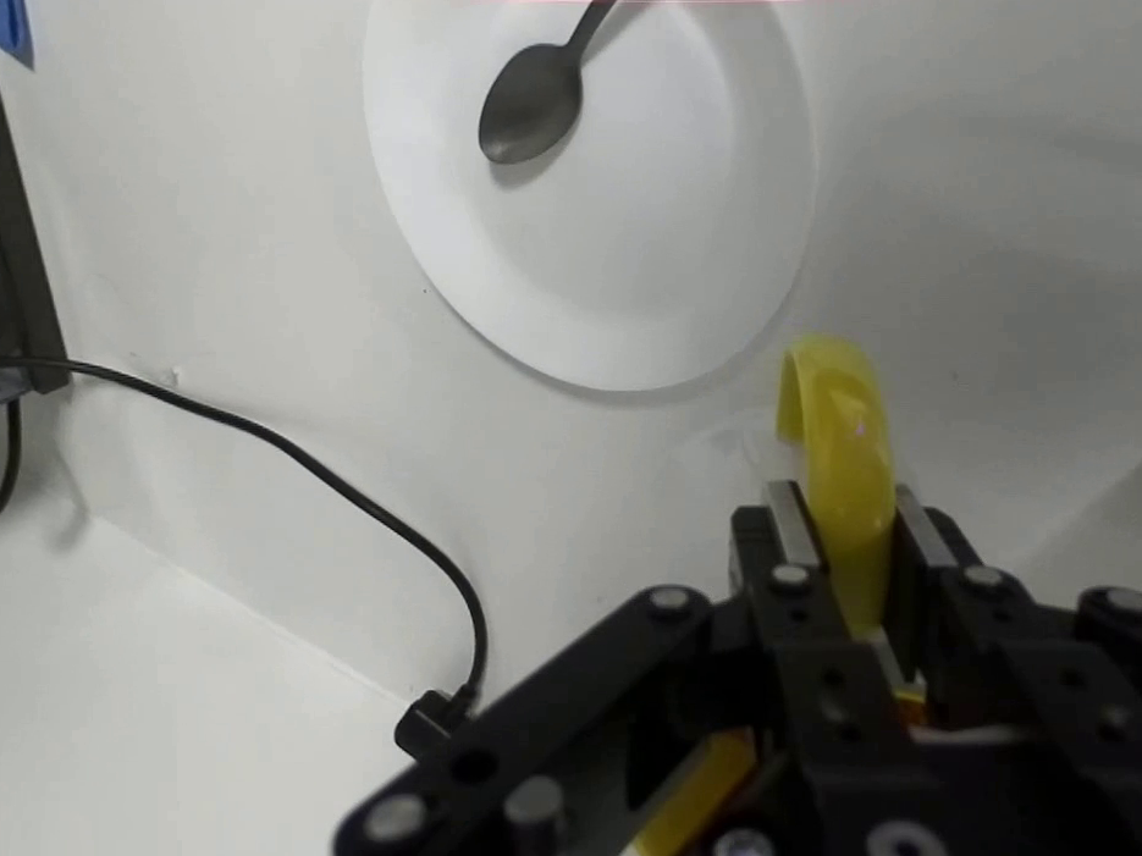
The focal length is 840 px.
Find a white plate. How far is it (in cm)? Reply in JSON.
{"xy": [612, 252], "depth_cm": 33.5}
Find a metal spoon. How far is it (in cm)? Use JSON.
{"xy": [535, 93], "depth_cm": 30.4}
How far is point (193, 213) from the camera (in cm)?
43.1
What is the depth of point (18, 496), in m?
0.64
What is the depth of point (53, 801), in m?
0.50
